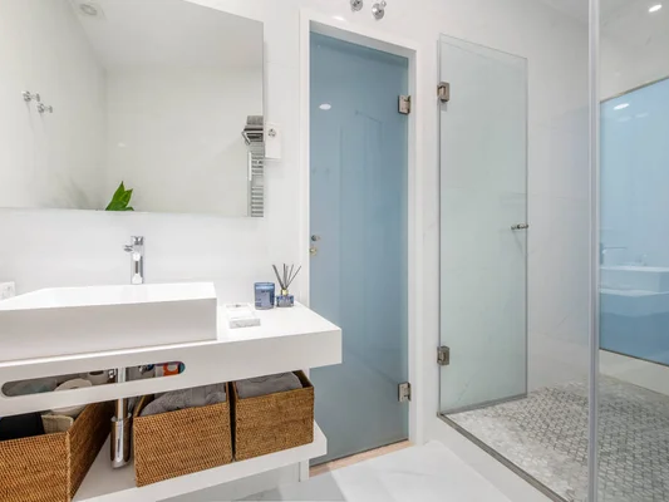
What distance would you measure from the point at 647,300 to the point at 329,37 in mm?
1844

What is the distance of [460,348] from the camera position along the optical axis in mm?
1820

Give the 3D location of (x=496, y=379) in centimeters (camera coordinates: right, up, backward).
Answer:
(93, -74, -193)

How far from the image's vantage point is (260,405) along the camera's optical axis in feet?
3.12

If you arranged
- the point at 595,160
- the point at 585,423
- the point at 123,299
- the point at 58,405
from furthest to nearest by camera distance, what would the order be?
the point at 585,423 → the point at 595,160 → the point at 123,299 → the point at 58,405

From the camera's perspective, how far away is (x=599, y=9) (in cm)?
125

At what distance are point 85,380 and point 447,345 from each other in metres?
1.59

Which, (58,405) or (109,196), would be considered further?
(109,196)

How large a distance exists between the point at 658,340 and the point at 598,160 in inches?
35.6

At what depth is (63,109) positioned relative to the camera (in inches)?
41.6

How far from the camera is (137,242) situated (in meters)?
1.13

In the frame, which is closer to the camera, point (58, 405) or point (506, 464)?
point (58, 405)

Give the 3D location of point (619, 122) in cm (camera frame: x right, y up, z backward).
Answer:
(118, 54, -142)

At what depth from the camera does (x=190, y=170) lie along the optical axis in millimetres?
1227

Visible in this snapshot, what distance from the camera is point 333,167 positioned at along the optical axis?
1.67 metres

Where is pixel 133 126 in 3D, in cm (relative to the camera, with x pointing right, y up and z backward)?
(-72, 45, -114)

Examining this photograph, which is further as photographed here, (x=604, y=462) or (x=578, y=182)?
(x=578, y=182)

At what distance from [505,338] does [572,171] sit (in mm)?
1108

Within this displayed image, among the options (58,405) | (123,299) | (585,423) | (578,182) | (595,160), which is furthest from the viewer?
(578,182)

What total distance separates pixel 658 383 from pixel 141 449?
2.08 metres

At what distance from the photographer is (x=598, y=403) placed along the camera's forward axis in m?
1.24

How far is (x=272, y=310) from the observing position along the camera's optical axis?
3.96ft

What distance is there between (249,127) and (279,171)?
21 centimetres
